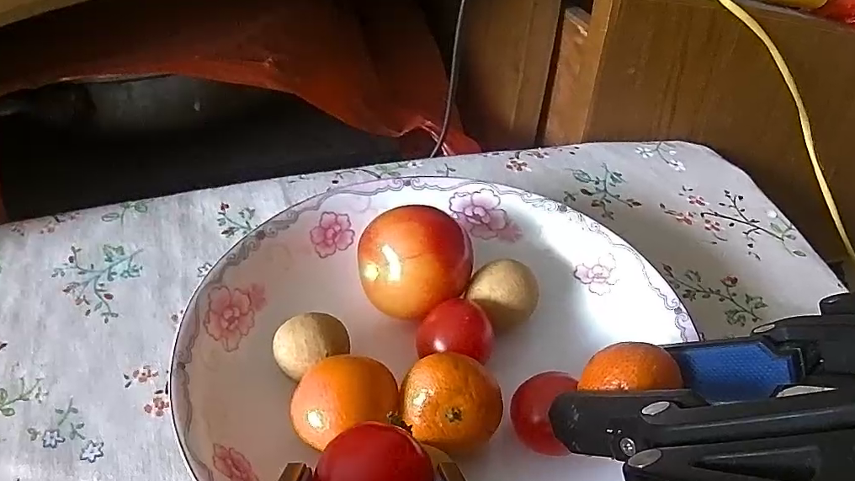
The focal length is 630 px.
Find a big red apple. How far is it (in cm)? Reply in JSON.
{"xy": [416, 259], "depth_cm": 21.5}
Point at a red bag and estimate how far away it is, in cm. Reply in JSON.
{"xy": [245, 45], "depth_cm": 32.7}
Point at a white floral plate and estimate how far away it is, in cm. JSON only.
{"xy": [557, 246], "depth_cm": 24.6}
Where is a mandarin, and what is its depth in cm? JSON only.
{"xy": [629, 366], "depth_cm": 16.6}
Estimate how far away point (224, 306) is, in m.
0.218
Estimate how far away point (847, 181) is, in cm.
40.2
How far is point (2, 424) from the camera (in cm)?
21.0
